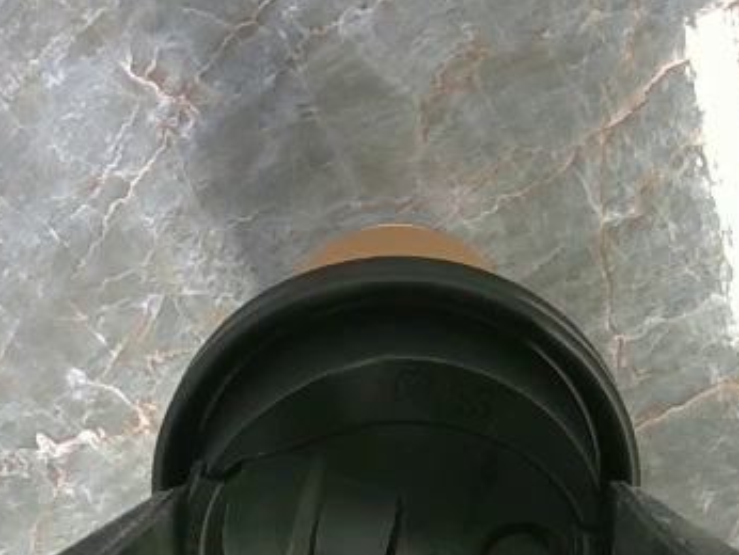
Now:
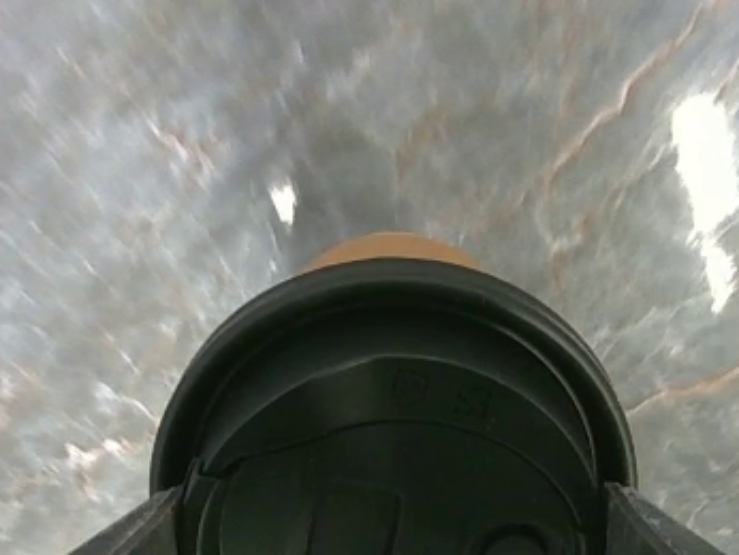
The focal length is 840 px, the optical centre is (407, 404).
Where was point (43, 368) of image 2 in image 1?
[4, 348]
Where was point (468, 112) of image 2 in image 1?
[510, 54]
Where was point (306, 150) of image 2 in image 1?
[311, 96]
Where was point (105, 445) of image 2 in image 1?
[80, 435]
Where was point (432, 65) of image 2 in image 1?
out of view
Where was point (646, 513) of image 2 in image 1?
on the gripper
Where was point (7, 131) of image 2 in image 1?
out of view
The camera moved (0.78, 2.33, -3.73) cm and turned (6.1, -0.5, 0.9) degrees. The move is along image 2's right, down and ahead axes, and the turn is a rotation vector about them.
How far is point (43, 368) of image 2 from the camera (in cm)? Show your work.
In image 1: (4, 348)
Lens distortion: small
Corrected for the turn = (4, 348) rotated by (-6.1, 0.5, -0.9) degrees = (13, 444)
Parallax in y = 444 − 368 = 76 px
Pixels from centre = 444 − 404 = 40 px
Depth = (focal length × move down − pixels from centre × move ahead) / parallax = (840 × 2.33 − 40 × (-3.73)) / 76 = (1957.2 − (-149.2)) / 76 = 2106.4 / 76 = 27.7 cm
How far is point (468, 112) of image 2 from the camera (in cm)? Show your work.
In image 1: (510, 54)
Lens distortion: small
Corrected for the turn = (510, 54) rotated by (-6.1, 0.5, -0.9) degrees = (509, 153)
Parallax in x = 509 − 468 = 41 px
Pixels from centre = 509 − 407 = 102 px
Depth = (focal length × move right − pixels from centre × move ahead) / parallax = (840 × 0.78 − 102 × (-3.73)) / 41 = (655.2 − (-380.46)) / 41 = 1035.66 / 41 = 25.3 cm
